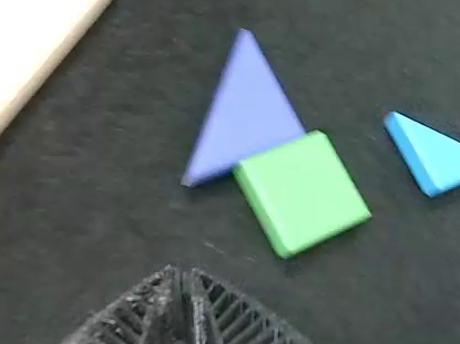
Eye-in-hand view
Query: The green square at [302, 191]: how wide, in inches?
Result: I'd say 1.5 inches.
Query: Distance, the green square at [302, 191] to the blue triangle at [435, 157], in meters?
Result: Straight line: 0.060 meters.
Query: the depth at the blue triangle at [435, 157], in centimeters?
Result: 19.4 centimeters, roughly.
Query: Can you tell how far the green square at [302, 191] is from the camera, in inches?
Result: Somewhere near 6.8 inches.
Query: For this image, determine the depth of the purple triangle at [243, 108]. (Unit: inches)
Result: The camera is 7.0 inches from the purple triangle at [243, 108].
